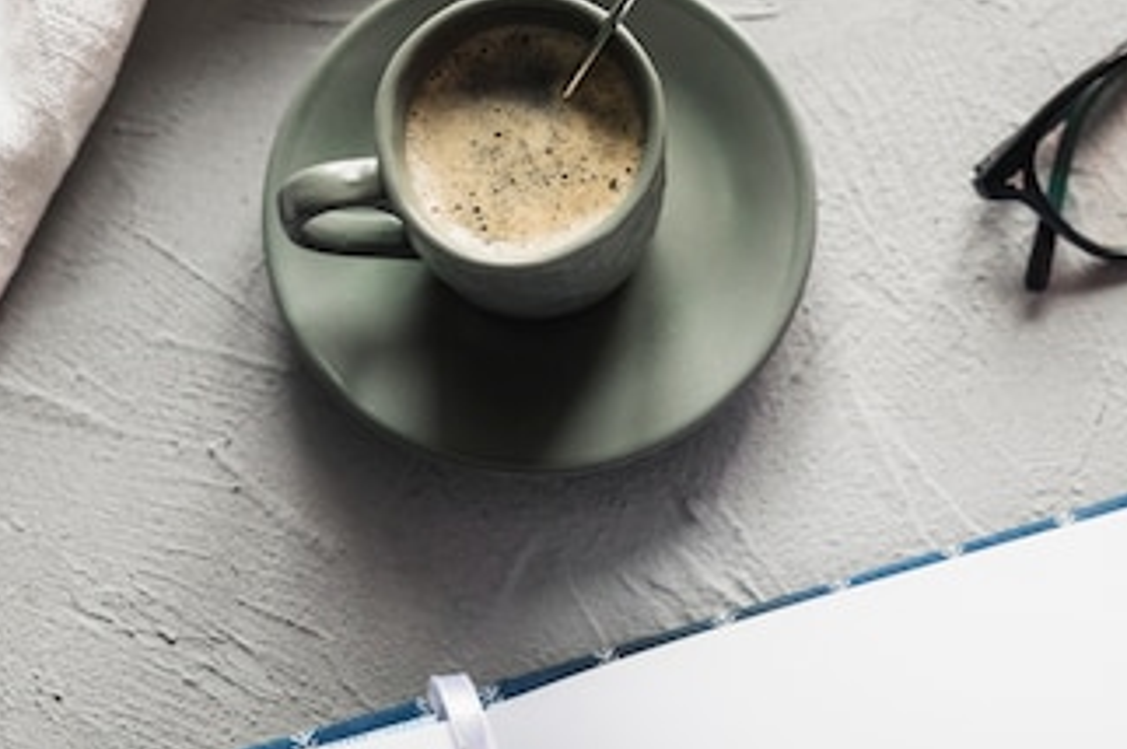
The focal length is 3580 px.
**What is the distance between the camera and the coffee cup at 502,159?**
30.9 in

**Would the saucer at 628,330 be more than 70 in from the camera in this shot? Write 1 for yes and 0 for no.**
0

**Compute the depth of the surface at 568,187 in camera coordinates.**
30.9 in

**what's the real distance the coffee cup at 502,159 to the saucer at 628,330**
2.3 in

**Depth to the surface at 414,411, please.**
31.9 in

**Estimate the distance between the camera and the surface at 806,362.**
33.6 in

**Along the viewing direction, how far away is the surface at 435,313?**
32.2 in

